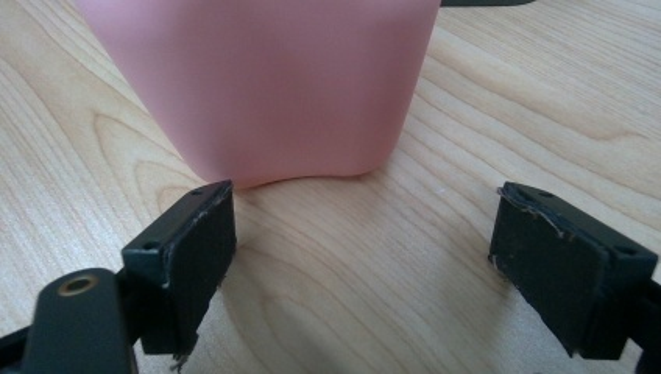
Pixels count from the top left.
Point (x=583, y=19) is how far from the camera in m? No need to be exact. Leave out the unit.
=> 0.15
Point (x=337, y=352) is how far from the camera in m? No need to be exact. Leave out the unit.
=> 0.09
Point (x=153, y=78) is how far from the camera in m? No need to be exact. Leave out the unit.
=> 0.07
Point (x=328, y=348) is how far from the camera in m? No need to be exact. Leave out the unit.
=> 0.09
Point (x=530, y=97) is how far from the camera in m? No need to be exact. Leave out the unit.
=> 0.13
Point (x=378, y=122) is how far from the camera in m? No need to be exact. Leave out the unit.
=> 0.09
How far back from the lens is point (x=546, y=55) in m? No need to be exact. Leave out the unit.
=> 0.14
